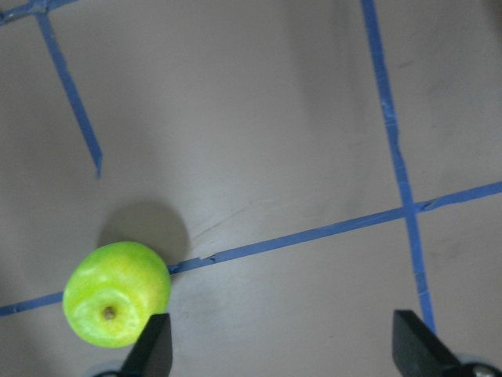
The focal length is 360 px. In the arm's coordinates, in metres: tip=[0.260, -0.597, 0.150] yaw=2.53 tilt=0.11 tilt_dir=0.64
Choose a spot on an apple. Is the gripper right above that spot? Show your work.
Apple: at (119, 286)
Going straight down, the gripper lands at: (272, 215)
Gap right in the image ≈ -0.116 m
Gap up in the image ≈ -0.036 m
Image right, in the arm's axes = (cos(yaw), sin(yaw)) = (cos(2.53), sin(2.53)) = (-0.819, 0.574)
Image up, in the arm's axes = (-sin(yaw), cos(yaw)) = (-0.574, -0.819)
Move = gap right × image right + gap up × image up = -0.116 × (-0.819, 0.574) + (-0.036) × (-0.574, -0.819) = (0.116, -0.037) m
New position = tip + move = (0.260, -0.597) + (0.116, -0.037) = (0.376, -0.634) m
Length of the move = √(0.116² + (-0.037)²) = 0.122 m
Lined up (within 0.02 m)? 0.122 ≥ 0.02, so no
